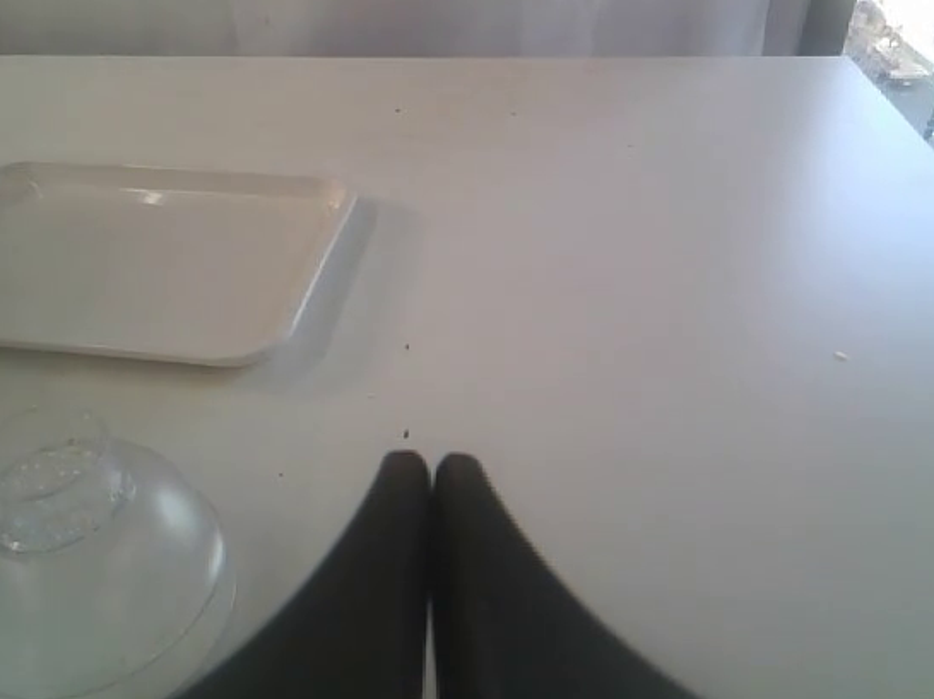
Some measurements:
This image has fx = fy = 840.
The axial distance from the jaws to the white tray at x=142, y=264 is 33.6 cm.
Seen from the wrist camera, the white tray is offset from the fingertips by 14.7 cm left.
